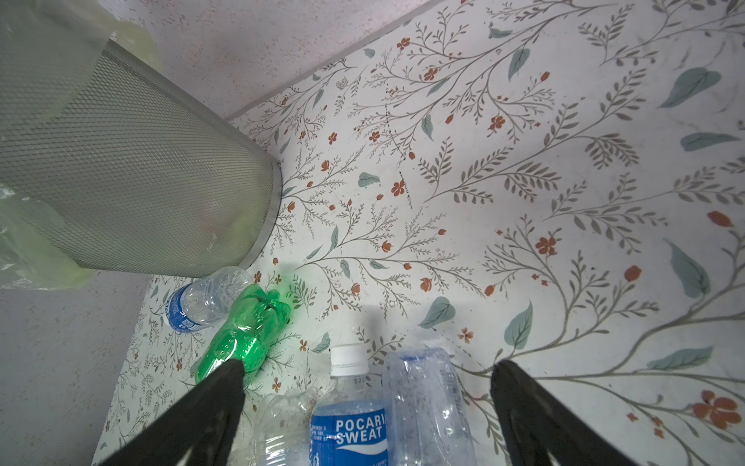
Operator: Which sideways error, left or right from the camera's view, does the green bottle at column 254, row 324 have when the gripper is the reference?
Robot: Left.
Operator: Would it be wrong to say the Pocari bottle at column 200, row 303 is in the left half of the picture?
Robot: No.
